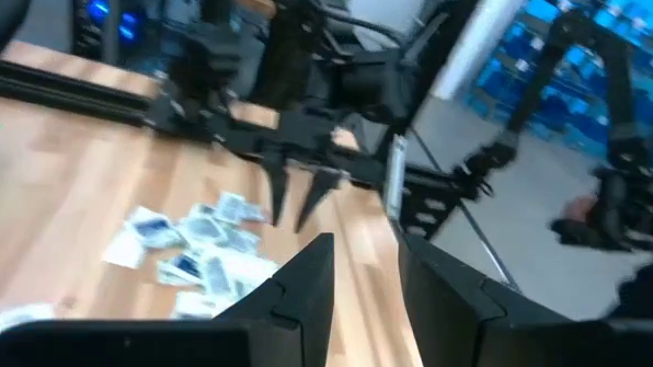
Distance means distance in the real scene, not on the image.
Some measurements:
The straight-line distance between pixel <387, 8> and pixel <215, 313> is 159 inches.
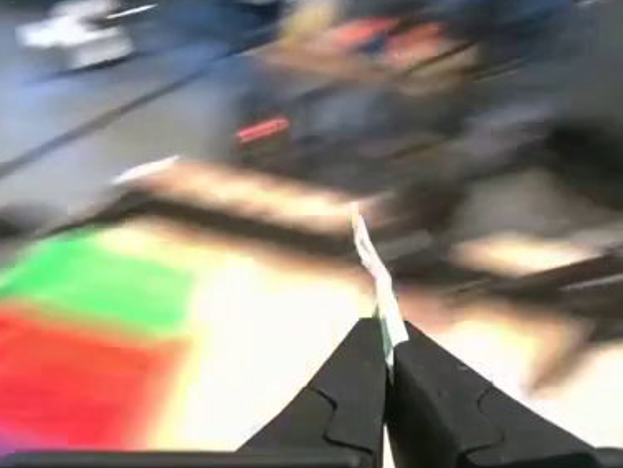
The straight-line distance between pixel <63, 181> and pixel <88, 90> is 59 inches.
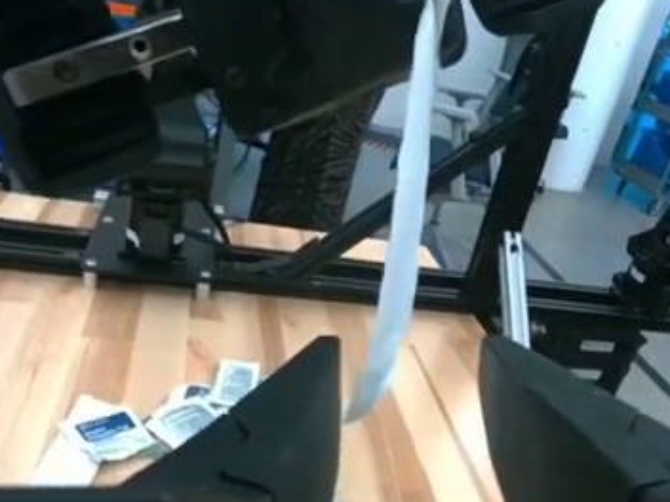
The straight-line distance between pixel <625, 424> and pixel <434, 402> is 19 inches.
